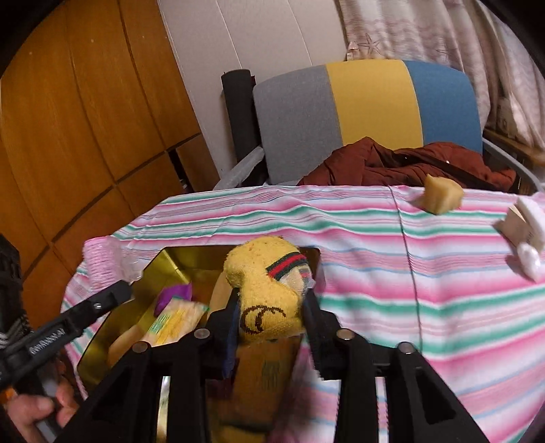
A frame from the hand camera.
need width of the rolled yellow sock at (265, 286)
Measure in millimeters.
approx. 42 millimeters
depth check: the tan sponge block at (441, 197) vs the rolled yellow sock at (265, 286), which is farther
the tan sponge block
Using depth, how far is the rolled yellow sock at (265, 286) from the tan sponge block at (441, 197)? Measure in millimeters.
approx. 318 millimeters
